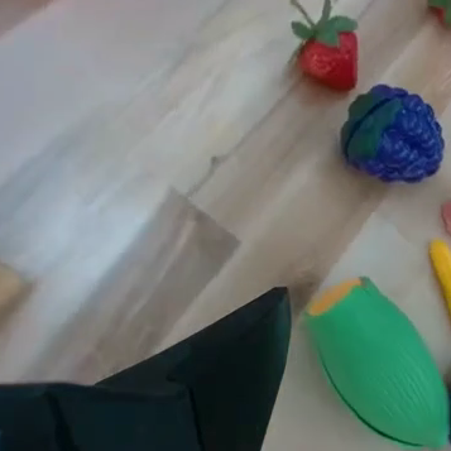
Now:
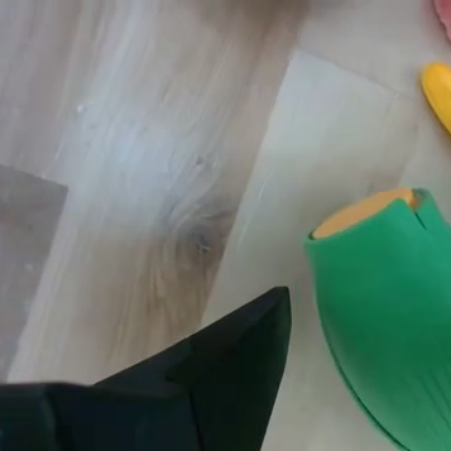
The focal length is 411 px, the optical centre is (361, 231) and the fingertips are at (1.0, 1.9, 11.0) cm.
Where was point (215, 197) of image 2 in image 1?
[311, 274]
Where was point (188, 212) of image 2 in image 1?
[296, 277]
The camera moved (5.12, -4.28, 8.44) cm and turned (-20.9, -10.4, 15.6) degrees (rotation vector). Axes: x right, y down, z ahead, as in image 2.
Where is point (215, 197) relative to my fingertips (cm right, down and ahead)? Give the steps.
Same point in image 1: (311, 274)
Lens distortion: small
Corrected for the turn = (311, 274) rotated by (20.9, 10.4, -15.6) degrees = (378, 125)
Parallax in x = 378 − 215 = 163 px
Pixels from centre = 378 − 361 = 17 px
Depth = (focal length × move right − pixels from centre × move ahead) / parallax = (411 × 5.12 − 17 × 8.44) / 163 = (2104.32 − 143.48) / 163 = 1960.84 / 163 = 12.0 cm
Right of the camera = (x − centre x) × depth / focal length = (215 − 361) × 12.0 / 411 = -4.3 cm
Down from the camera = (y − centre y) × depth / focal length = (197 − 231) × 12.0 / 411 = -1.0 cm
Offset = (right, down, depth) − fingertips = (-4.3, -1.0, 12.0) − (1.0, 1.9, 11.0) = (-5.3, -2.9, 1.0) cm
Between the fingers? no
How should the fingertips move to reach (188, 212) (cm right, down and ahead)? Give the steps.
Same point in image 1: (296, 277)
Lens distortion: small
Corrected for the turn = (296, 277) rotated by (20.9, 10.4, -15.6) degrees = (365, 132)
Parallax in x = 365 − 188 = 177 px
Pixels from centre = 365 − 361 = 4 px
Depth = (focal length × move right − pixels from centre × move ahead) / parallax = (411 × 5.12 − 4 × 8.44) / 177 = (2104.32 − 33.76) / 177 = 2070.56 / 177 = 11.7 cm
Right of the camera = (x − centre x) × depth / focal length = (188 − 361) × 11.7 / 411 = -4.9 cm
Down from the camera = (y − centre y) × depth / focal length = (212 − 231) × 11.7 / 411 = -0.5 cm
Offset = (right, down, depth) − fingertips = (-4.9, -0.5, 11.7) − (1.0, 1.9, 11.0) = (-5.9, -2.4, 0.7) cm
Between the fingers? no
